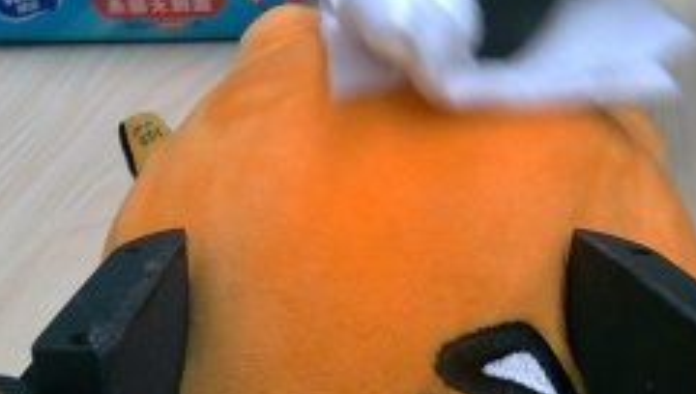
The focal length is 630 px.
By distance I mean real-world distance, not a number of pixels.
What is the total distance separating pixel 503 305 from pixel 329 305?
2.4 centimetres

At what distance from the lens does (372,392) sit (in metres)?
0.081

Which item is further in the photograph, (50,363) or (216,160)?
(216,160)

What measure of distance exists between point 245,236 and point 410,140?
34 mm

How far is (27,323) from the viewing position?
0.625 feet

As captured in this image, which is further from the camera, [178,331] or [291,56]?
[291,56]

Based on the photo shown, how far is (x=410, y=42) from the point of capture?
0.096m

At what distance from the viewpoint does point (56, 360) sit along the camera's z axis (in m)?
0.061

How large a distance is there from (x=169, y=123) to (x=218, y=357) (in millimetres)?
193

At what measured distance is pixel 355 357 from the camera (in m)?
0.082

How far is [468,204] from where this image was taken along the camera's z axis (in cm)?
9.2

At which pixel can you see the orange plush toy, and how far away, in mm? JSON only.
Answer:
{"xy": [390, 320], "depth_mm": 84}

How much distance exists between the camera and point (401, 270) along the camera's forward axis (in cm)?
8.5

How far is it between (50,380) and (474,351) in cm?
5.2

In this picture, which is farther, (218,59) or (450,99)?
(218,59)

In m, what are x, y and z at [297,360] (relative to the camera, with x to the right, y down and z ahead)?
(-0.007, 0.022, 0.083)

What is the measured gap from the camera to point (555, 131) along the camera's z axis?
0.354 ft

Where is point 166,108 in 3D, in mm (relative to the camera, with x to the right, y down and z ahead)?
(-78, -38, 271)
